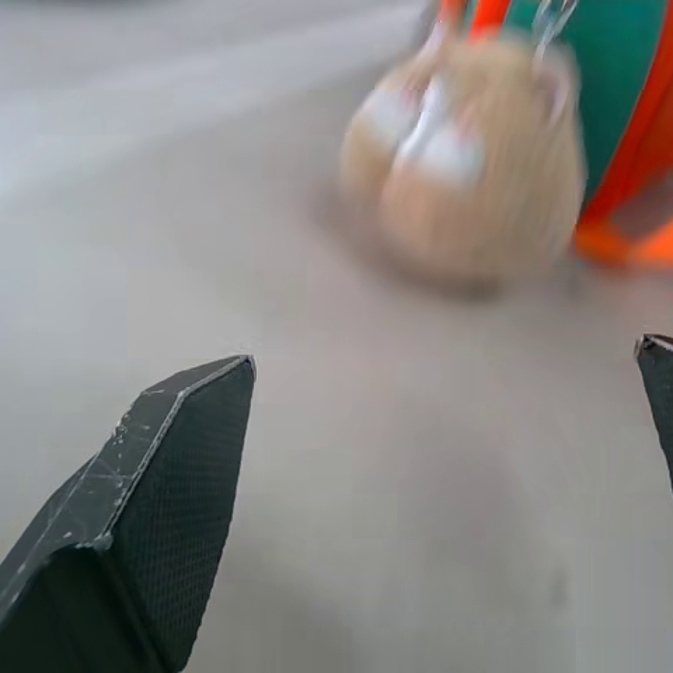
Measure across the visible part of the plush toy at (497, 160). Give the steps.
Real span ≈ 8.1 cm
Edge pixels: (344, 144), (584, 170)
Span in the image = √((584 - 344)² + (170 - 144)²) = 241 px
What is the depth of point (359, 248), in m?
0.199
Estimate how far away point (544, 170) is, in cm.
17.1
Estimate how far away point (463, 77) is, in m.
0.169
